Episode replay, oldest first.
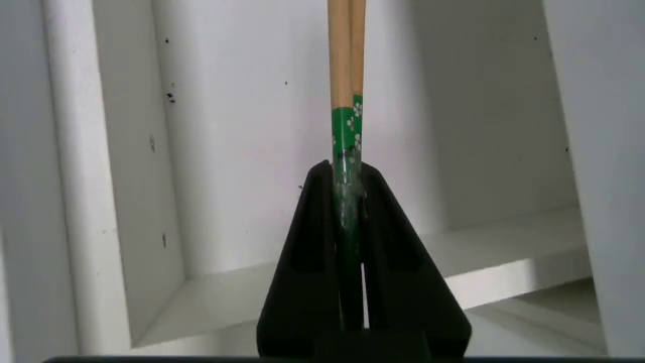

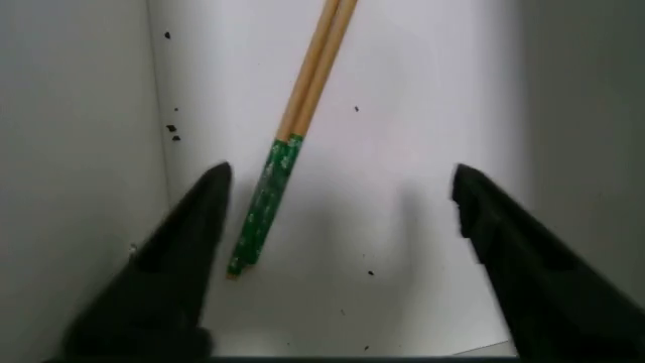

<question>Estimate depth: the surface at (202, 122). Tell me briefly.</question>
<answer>16.8 centimetres, roughly.</answer>
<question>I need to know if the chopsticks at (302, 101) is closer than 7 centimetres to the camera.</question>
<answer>Nope</answer>
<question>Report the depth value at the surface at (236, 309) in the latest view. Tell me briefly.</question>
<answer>Looks like 17.6 centimetres.</answer>
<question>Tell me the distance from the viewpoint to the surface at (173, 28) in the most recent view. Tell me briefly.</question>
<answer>Depth: 16.3 centimetres.</answer>
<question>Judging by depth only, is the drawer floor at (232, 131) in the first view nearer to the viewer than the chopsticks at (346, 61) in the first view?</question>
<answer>Nope</answer>
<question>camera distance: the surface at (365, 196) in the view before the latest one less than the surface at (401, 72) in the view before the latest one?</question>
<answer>Yep</answer>
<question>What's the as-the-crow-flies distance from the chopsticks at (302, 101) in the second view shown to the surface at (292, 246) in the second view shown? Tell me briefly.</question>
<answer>Somewhere around 7.7 centimetres.</answer>
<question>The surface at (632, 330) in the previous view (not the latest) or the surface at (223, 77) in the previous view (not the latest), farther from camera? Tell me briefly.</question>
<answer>The surface at (223, 77) in the previous view (not the latest) is further away.</answer>
